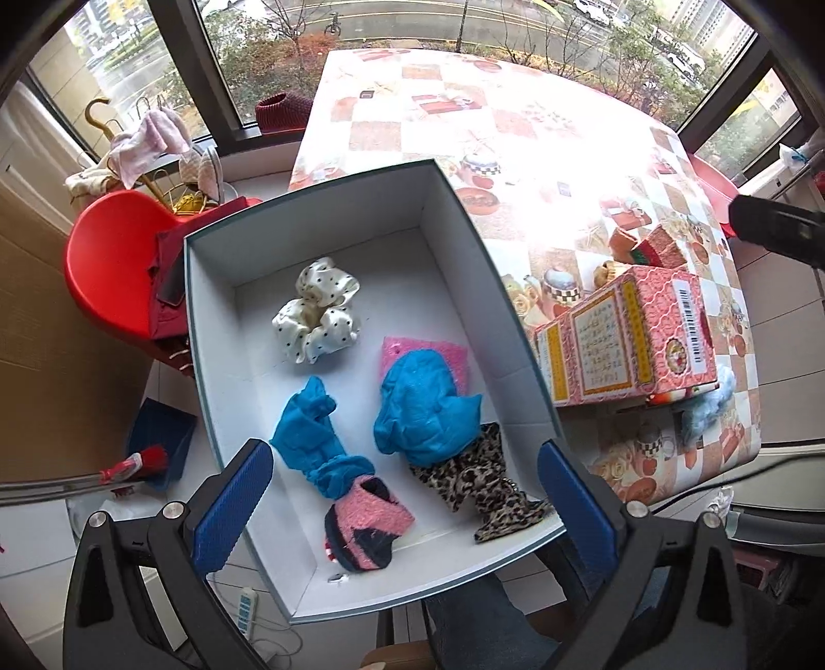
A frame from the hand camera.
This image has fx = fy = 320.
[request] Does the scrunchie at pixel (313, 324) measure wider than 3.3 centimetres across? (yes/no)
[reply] Yes
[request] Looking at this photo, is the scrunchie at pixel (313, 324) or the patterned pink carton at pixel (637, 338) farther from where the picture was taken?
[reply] The scrunchie
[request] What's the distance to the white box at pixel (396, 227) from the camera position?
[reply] 29.2 centimetres
